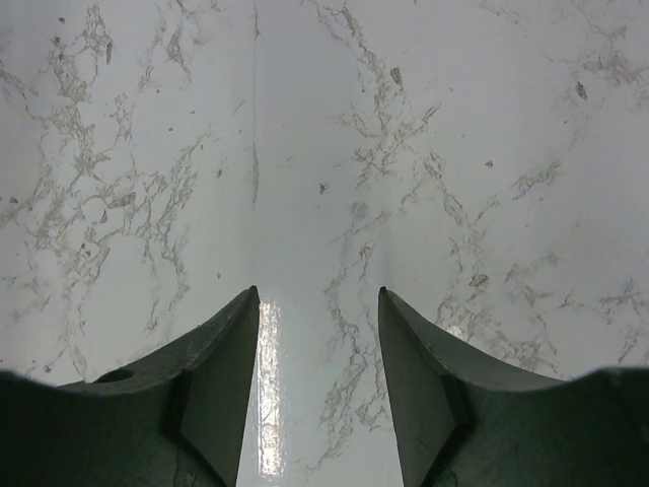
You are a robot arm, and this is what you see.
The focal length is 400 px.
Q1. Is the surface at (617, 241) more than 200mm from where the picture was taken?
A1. Yes.

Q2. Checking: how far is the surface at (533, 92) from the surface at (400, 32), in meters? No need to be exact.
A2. 0.11m.

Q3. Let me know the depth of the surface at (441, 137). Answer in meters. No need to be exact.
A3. 0.29m.

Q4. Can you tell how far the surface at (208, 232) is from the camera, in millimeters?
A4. 307mm.

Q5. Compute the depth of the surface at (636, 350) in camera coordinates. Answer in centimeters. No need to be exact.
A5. 25cm.

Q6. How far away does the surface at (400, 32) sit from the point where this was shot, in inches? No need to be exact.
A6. 12in.

